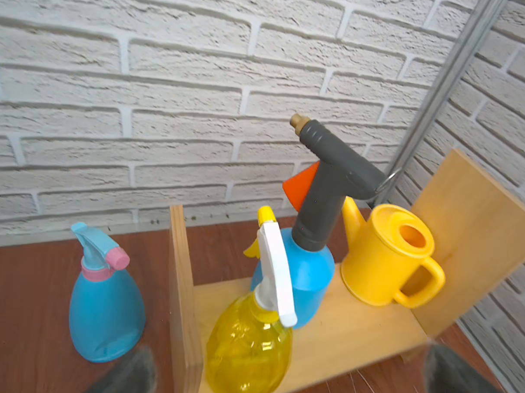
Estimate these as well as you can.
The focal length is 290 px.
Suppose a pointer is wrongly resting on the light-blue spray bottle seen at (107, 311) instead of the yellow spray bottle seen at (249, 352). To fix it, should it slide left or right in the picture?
right
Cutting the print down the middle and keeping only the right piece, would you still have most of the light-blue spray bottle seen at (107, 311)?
no
